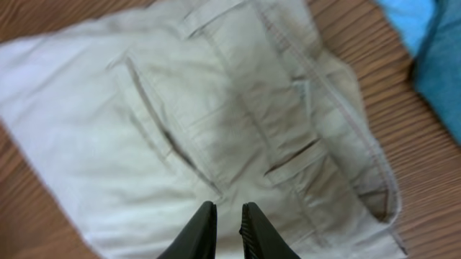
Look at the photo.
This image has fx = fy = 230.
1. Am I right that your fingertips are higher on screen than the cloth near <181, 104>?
No.
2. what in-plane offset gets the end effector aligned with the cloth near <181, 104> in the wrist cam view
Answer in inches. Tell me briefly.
Go 1.6 in to the left and 0.3 in up.
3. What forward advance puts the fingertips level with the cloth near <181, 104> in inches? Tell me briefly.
Approx. 4.7 in.
